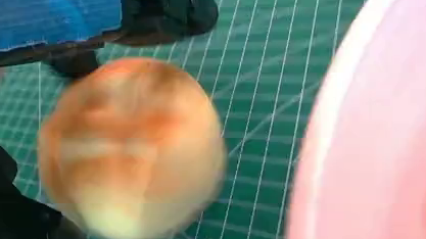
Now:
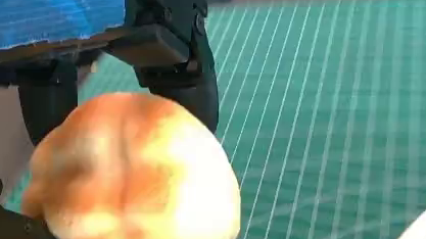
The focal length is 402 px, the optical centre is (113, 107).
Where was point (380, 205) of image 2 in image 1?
hidden
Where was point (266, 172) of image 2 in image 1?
[248, 29]
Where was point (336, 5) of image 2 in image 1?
out of view
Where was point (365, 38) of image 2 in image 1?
out of view
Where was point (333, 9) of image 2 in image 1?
out of view
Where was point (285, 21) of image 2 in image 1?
out of view
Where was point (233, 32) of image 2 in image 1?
out of view
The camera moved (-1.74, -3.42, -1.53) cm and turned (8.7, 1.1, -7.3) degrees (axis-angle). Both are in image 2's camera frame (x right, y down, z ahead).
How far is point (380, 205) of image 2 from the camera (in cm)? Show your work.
Match in image 1: hidden, so can't triangulate
Estimated depth ~ 18.0 cm
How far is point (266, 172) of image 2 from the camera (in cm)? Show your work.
Match in image 1: (248, 29)
Lens distortion: small
With the camera's turn undone = (248, 29) rotated by (-8.7, -1.1, 7.3) degrees = (242, 108)
Parallax in y = 108 - 172 = -64 px
Pixels from centre = 108 - 107 = 1 px
Depth = (focal length * move down - pixels from centre * move ahead) / parallax = (402 * (-3.42) - 1 * (-1.53)) / (-64) = (-1374.84 - (-1.53)) / (-64) = -1373.31 / (-64) = 21.5 cm
